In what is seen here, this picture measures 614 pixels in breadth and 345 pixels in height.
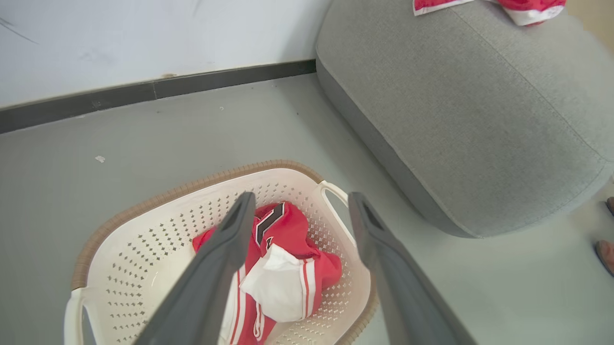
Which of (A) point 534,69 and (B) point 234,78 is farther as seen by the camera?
(B) point 234,78

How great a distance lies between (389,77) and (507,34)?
17.9 cm

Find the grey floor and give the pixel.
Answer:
[144,138]

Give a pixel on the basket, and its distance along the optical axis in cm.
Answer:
(146,206), 24.6 cm

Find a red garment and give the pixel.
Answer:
(532, 3)

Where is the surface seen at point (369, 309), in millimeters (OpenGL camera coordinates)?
(73, -167, -268)

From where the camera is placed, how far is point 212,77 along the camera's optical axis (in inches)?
21.17

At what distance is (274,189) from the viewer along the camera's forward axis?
0.367m

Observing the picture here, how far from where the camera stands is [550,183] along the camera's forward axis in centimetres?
31.3

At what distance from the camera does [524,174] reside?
0.328 meters

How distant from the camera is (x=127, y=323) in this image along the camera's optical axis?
257 mm

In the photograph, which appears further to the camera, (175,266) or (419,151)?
(419,151)

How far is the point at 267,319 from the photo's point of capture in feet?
1.119

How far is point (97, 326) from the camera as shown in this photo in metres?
0.205

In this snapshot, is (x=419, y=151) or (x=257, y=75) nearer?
(x=419, y=151)

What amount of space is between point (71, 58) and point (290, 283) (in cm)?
48.0

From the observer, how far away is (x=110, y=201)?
37.3cm

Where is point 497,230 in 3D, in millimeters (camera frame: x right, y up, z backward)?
(335, -114, -401)

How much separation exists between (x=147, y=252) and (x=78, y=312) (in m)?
0.112

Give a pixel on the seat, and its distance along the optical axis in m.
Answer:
(470, 119), 0.357 m

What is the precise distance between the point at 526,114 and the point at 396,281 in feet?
1.262
